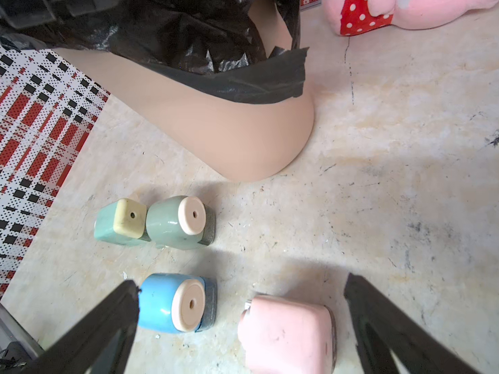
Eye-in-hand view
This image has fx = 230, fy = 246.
Query: How far would my fingertips travel in a straight line to get to the pink sharpener at x=285, y=333 (cm)? Number only.
Result: 13
